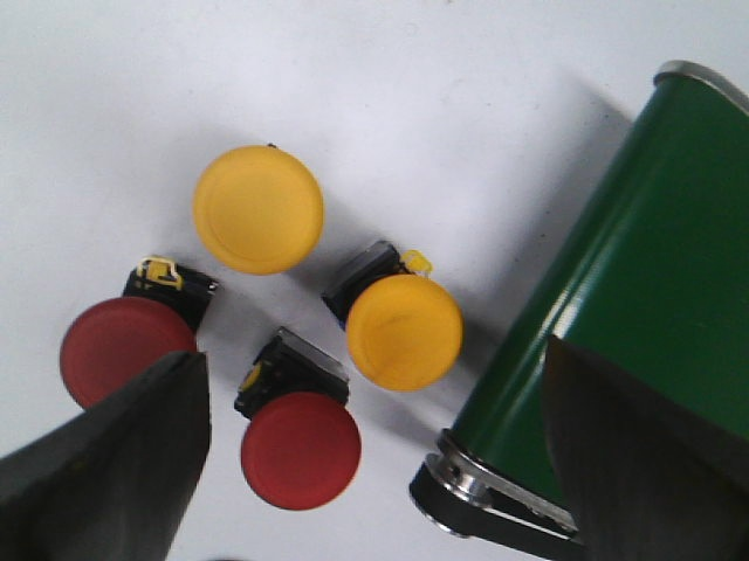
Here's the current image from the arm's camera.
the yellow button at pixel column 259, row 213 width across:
3.8 cm
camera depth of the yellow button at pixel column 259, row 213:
16.9 cm
